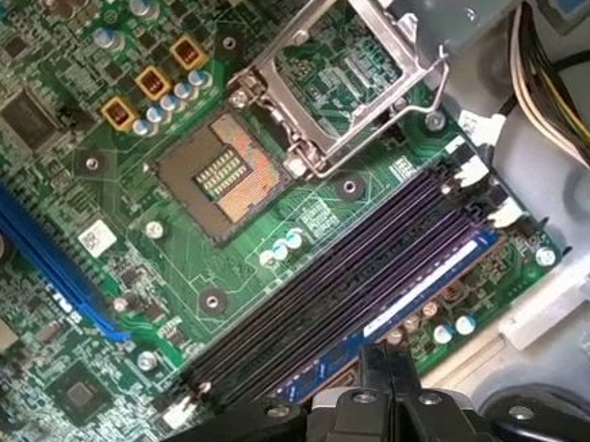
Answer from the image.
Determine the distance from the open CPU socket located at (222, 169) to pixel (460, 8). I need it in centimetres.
About 11.4 cm
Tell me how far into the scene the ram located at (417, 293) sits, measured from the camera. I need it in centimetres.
About 19.2 cm
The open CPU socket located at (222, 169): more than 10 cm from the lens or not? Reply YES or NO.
YES
